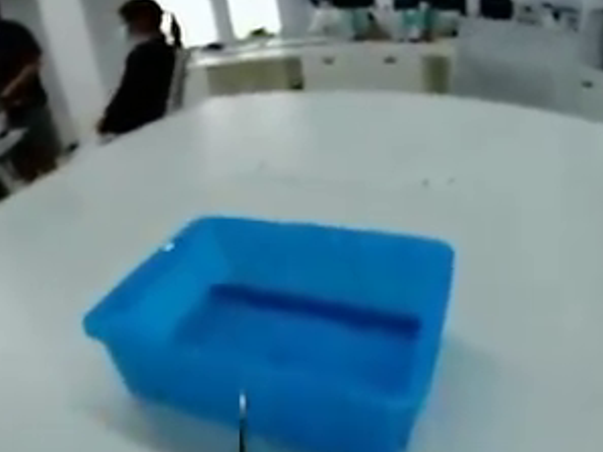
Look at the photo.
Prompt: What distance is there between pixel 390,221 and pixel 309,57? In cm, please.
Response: 242.2 cm.

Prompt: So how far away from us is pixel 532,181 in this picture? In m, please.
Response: 0.458 m.

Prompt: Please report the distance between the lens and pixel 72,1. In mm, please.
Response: 2832 mm.

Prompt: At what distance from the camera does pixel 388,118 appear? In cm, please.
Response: 73.6 cm.

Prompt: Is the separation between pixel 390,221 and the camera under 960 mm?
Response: Yes.

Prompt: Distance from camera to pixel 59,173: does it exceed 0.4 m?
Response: Yes.

